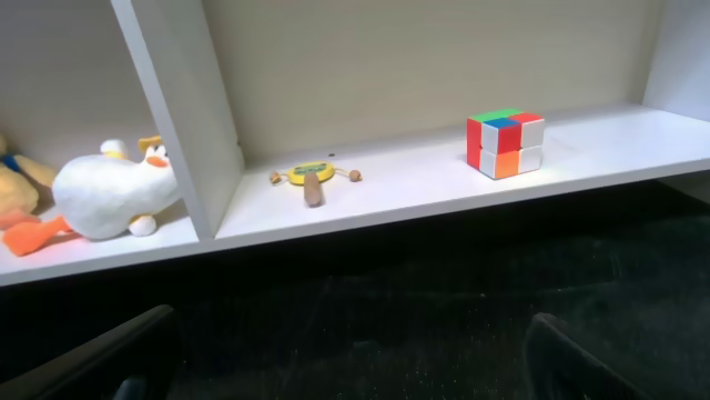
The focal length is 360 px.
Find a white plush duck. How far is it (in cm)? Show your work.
Position in the image: (112, 190)
Edge pixels: (81, 157), (94, 238)
Size in pixels = √((94 - 81)² + (238 - 157)²) = 82 px
Physical size ≈ 7.4 cm
Distance from the camera = focal length · physical size / size in pixels = 360 · 7.4 / 82 = 32.5 cm
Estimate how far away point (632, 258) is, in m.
0.336
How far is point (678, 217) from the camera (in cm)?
37.9
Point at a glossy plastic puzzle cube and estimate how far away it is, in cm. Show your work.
Position in the image: (504, 131)
Edge pixels: (467, 143), (541, 143)
Size in pixels = 541 - 467 = 74 px
Physical size ≈ 6.7 cm
Distance from the camera = focal length · physical size / size in pixels = 360 · 6.7 / 74 = 32.6 cm
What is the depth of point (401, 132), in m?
0.489
